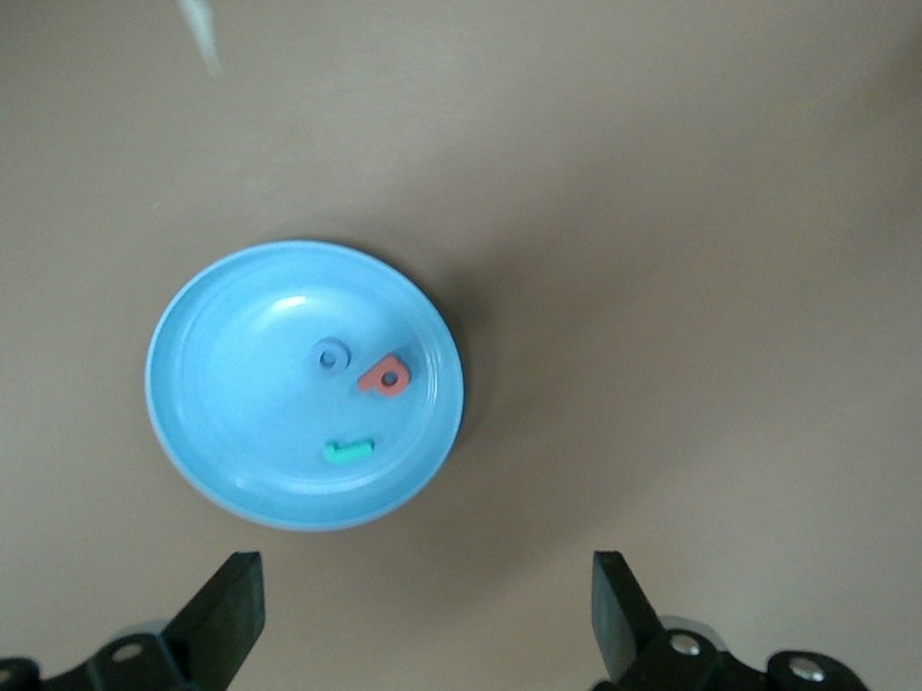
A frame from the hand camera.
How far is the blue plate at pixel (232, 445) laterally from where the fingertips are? left 149 mm
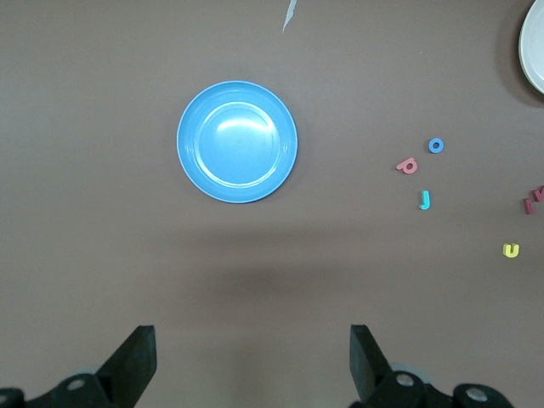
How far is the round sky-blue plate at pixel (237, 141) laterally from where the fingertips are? left 53 mm
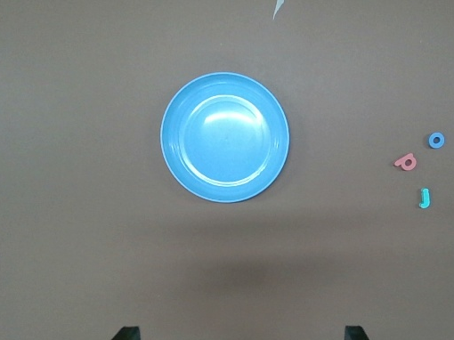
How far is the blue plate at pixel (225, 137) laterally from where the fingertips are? left 54 mm
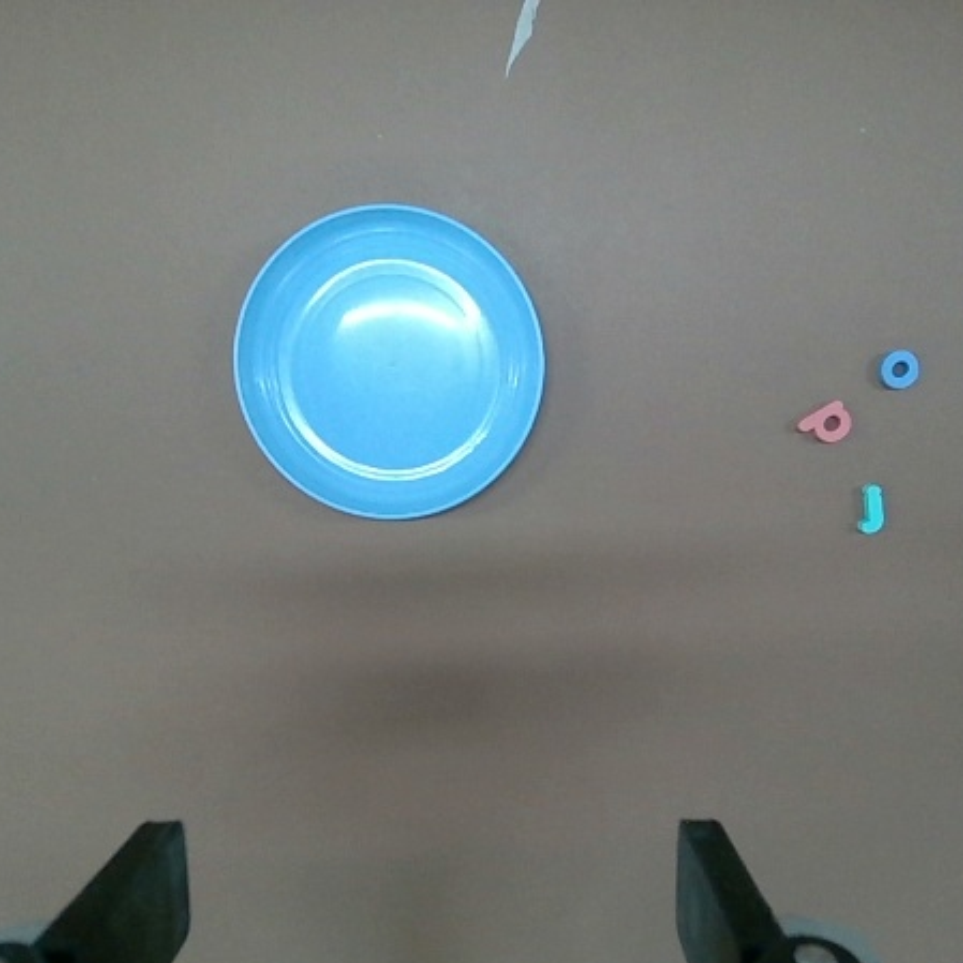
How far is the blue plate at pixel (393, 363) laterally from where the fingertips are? left 52 mm
